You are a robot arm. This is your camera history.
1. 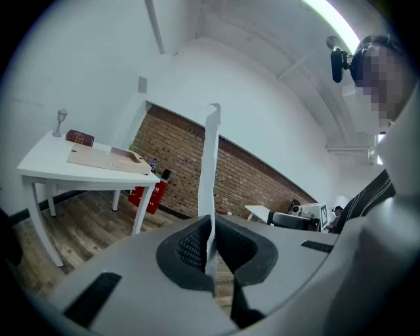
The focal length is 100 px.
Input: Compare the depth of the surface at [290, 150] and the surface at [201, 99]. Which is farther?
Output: the surface at [290, 150]
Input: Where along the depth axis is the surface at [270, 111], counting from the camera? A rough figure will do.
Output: 1.3 metres
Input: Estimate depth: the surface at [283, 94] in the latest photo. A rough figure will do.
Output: 1.2 metres
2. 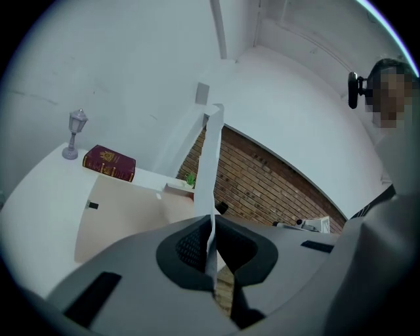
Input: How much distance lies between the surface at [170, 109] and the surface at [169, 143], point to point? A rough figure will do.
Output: 0.4 metres
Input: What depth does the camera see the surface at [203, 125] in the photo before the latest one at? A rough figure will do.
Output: 1.2 metres
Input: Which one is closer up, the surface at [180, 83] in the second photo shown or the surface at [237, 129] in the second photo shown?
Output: the surface at [180, 83] in the second photo shown
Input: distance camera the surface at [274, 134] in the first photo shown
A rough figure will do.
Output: 1.3 metres
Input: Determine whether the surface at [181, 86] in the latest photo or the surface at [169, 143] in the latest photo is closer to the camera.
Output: the surface at [181, 86] in the latest photo
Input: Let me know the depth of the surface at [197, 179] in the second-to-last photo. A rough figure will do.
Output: 1.4 metres
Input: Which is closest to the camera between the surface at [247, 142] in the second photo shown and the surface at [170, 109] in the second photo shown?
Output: the surface at [170, 109] in the second photo shown
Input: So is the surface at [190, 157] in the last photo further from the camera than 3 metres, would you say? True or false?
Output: false
